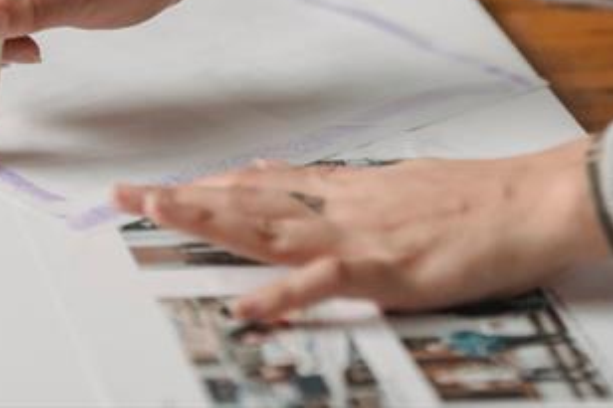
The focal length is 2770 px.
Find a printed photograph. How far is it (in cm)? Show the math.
Position in the image: (504, 353)
Endpoints: (393, 327), (600, 371)
Span in pixels = sqrt((600 - 393)^2 + (371 - 327)^2) = 212 px
True span: about 7.8 cm
Distance from the camera = focal length * true span / span in pixels = 2770 * 7.8 / 212 = 101.9 cm
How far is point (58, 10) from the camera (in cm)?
111.5
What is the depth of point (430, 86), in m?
1.240
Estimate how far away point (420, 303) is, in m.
1.040
